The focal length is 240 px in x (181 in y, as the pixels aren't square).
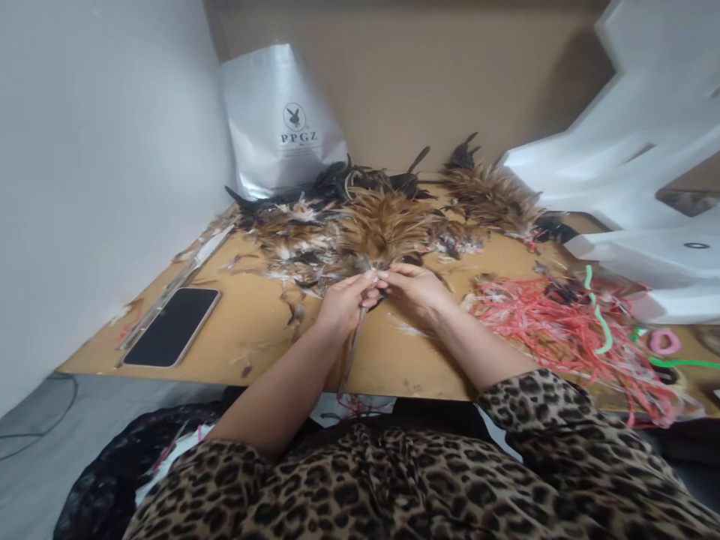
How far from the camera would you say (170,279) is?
0.439 m

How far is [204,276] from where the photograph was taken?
18.08 inches

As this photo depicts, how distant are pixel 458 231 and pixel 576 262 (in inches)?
10.01

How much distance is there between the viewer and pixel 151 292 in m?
0.420

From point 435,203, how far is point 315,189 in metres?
0.334

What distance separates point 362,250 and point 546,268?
1.328 feet

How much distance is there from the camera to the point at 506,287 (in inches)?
17.31

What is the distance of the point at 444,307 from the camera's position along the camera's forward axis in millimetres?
307

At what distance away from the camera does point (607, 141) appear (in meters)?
0.594

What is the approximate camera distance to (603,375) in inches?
13.58

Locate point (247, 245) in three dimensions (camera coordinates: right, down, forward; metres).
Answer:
(-0.248, -0.071, 0.511)

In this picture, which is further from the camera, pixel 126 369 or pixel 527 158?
pixel 527 158

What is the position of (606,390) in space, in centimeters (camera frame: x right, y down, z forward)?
(33.2, 21.6, 33.6)

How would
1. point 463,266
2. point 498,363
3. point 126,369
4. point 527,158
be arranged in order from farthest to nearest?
point 527,158
point 463,266
point 126,369
point 498,363

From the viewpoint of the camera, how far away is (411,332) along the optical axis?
381mm

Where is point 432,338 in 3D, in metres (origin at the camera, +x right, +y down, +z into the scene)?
(0.112, 0.142, 0.376)

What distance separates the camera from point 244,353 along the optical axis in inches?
13.59

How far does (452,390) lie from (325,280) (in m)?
0.284

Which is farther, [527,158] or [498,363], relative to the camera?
[527,158]

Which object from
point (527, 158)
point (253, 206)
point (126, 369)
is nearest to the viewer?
point (126, 369)

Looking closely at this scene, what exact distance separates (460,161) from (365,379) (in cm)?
78.2

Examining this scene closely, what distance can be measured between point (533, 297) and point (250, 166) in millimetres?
682
